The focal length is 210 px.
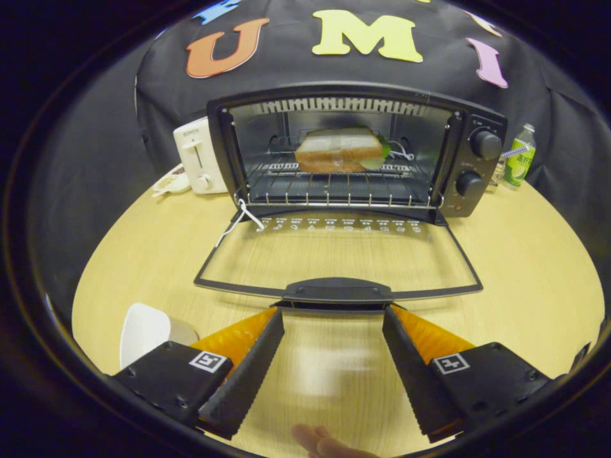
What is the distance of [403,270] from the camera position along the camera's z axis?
189 millimetres

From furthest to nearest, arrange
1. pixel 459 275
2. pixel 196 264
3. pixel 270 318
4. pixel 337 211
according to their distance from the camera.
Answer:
pixel 337 211, pixel 196 264, pixel 459 275, pixel 270 318

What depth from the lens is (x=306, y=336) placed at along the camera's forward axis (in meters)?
0.145

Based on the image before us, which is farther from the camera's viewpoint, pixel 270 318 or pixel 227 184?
pixel 227 184

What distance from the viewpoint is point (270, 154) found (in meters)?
0.317

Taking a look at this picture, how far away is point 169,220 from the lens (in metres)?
0.326

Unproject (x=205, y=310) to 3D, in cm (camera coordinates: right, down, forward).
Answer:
(-10.1, 8.8, 17.3)

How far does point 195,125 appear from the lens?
0.249m

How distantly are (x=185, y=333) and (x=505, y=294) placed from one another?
0.329 m

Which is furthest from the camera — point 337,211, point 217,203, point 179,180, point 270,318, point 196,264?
point 179,180

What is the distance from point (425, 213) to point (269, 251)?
0.205 meters

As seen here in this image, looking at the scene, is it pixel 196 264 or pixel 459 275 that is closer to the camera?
pixel 459 275

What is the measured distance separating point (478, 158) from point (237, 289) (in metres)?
0.285

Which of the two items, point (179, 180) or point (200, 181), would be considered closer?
point (200, 181)

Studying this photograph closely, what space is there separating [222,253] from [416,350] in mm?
228

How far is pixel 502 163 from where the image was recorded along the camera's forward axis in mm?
243

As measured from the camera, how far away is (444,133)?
0.161 meters

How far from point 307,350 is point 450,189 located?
0.242m

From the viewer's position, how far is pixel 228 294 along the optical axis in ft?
0.614

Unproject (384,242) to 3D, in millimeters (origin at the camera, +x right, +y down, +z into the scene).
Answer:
(89, 18, 226)

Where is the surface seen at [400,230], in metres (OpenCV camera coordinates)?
(0.117, 0.002, 0.240)

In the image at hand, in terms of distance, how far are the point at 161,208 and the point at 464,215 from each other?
550 millimetres

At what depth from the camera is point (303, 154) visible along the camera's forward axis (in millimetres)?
246
